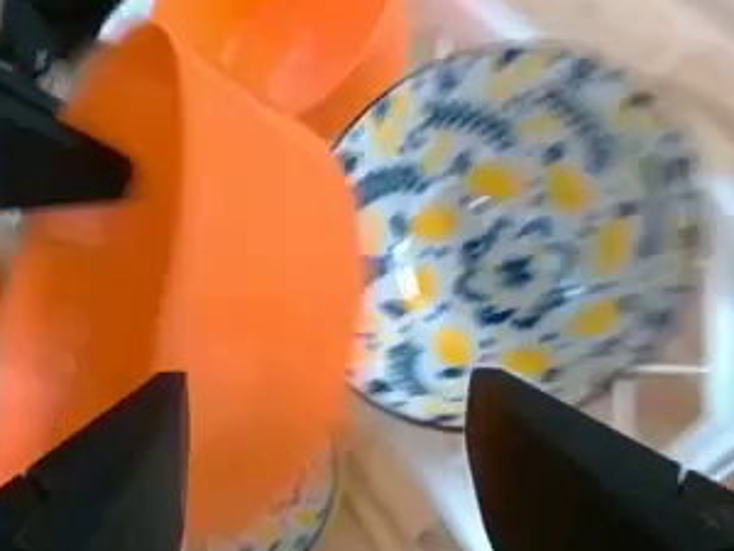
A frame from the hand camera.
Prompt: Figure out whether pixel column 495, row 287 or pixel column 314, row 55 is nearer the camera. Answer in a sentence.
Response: Pretty sure it's pixel column 495, row 287.

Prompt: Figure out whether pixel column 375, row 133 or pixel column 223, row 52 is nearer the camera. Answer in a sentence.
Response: Pretty sure it's pixel column 375, row 133.

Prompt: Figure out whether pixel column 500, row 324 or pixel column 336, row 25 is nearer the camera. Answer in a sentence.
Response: Pretty sure it's pixel column 500, row 324.

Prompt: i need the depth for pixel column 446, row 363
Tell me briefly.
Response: 27 centimeters, roughly.

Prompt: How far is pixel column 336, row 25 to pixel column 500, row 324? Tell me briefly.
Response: Around 15 centimeters.

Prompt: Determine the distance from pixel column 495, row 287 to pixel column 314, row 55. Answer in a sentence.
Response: My estimate is 14 centimeters.

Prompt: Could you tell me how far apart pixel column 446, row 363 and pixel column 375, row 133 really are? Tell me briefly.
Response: Looks like 8 centimeters.

